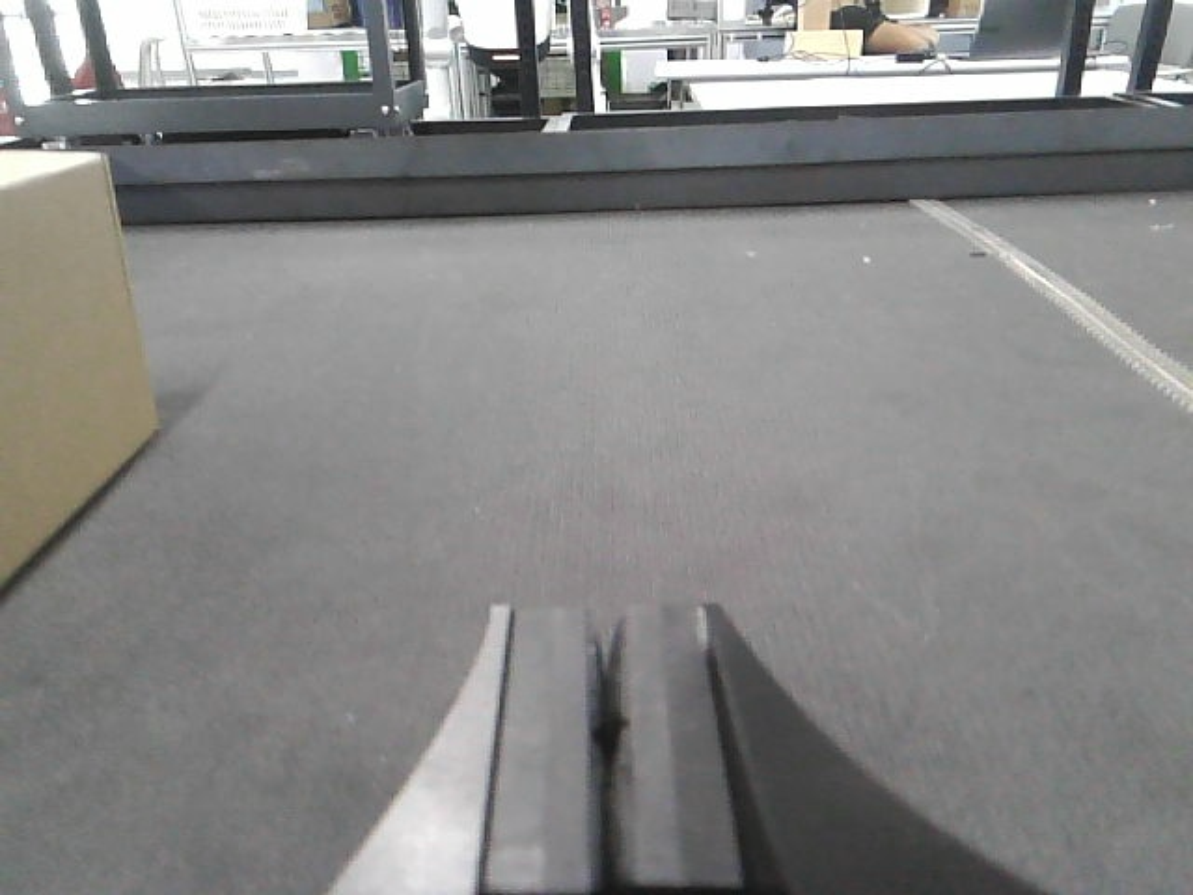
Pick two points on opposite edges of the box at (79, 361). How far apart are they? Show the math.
Physical size ≈ 16.8 cm
Edges: (79, 153), (79, 511)
Size in the image = 511 − 153 = 358 px
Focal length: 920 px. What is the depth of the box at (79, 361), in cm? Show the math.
Depth = focal length × physical size ÷ size in the image = 920 × 16.8 ÷ 358 = 43.2 cm
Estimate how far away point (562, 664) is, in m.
0.100
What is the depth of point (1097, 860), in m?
0.248
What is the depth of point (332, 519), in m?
0.430
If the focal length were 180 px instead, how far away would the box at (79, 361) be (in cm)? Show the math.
Depth = focal length × physical size ÷ size in the image = 180 × 16.8 ÷ 358 = 8.4 cm
